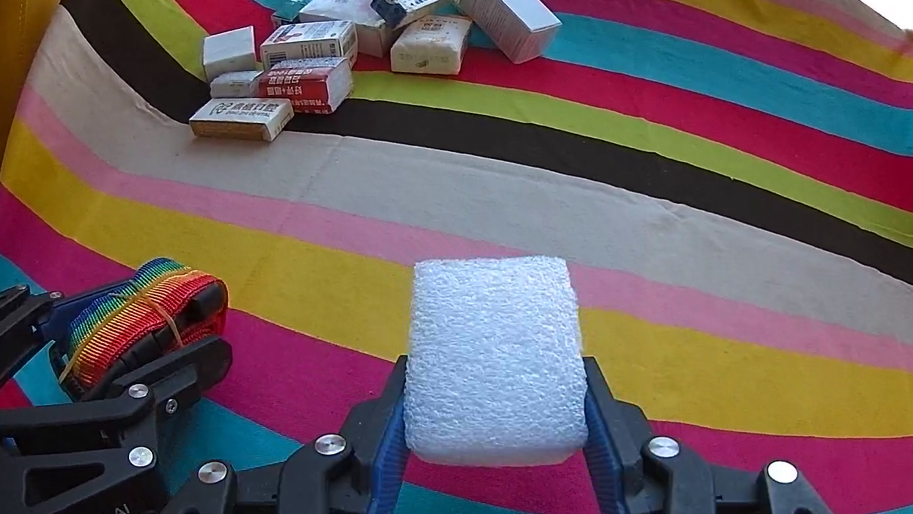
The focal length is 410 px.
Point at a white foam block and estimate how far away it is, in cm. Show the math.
Position in the image: (494, 358)
Endpoints: (408, 365), (582, 360)
Size in pixels = √((582 − 408)² + (365 − 360)²) = 174 px
Physical size ≈ 4.1 cm
Depth = focal length × physical size ÷ size in pixels = 410 × 4.1 ÷ 174 = 9.7 cm
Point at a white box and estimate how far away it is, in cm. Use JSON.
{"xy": [508, 12], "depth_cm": 27.5}
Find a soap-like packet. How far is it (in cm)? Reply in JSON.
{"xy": [430, 45], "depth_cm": 26.6}
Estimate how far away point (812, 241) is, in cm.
20.8
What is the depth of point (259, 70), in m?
0.242
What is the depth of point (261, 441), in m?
0.125
